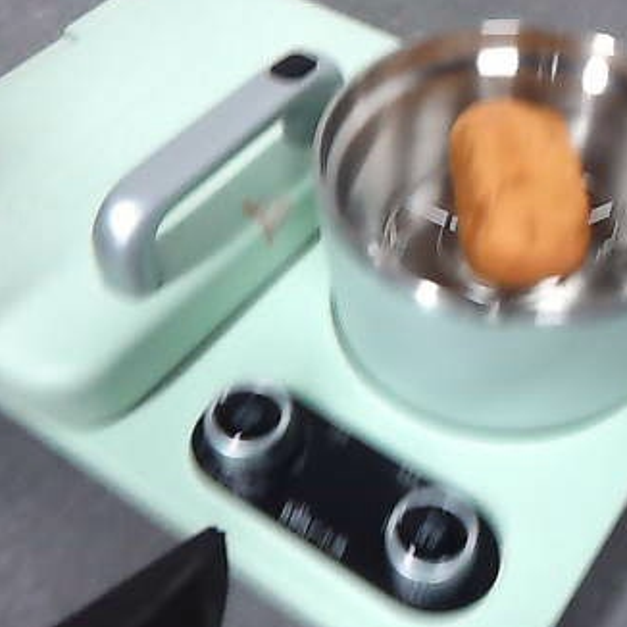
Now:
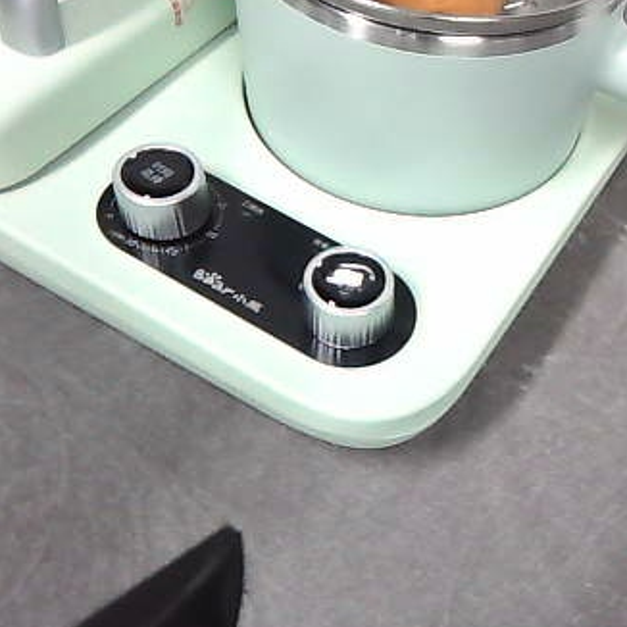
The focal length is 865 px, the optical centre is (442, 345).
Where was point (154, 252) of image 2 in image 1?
[245, 488]
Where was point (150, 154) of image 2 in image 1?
[240, 397]
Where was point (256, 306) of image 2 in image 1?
[341, 543]
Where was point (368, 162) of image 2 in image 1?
[453, 395]
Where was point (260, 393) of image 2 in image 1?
out of view
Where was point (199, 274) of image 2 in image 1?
[287, 508]
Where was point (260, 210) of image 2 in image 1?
[346, 442]
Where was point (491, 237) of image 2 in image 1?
[578, 461]
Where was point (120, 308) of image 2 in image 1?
hidden
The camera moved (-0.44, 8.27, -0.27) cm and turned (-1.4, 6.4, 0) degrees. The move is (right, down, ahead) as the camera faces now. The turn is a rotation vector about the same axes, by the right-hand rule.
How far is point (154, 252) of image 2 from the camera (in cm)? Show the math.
Match in image 1: (245, 488)
Lens distortion: small
Corrected for the turn = (245, 488) rotated by (1.4, -6.4, 0) degrees = (141, 471)
Parallax in y = 471 - 252 = 219 px
Pixels from centre = 471 - 345 = 126 px
Depth = (focal length × move down - pixels from centre × move ahead) / parallax = (865 × 8.27 - 126 × (-0.27)) / 219 = (7153.55 - (-34.02)) / 219 = 7187.57 / 219 = 32.8 cm
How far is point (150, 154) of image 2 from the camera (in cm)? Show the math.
Match in image 1: (240, 397)
Lens distortion: small
Corrected for the turn = (240, 397) rotated by (1.4, -6.4, 0) degrees = (135, 377)
Parallax in y = 377 - 154 = 223 px
Pixels from centre = 377 - 345 = 32 px
Depth = (focal length × move down - pixels from centre × move ahead) / parallax = (865 × 8.27 - 32 × (-0.27)) / 223 = (7153.55 - (-8.64)) / 223 = 7162.19 / 223 = 32.1 cm
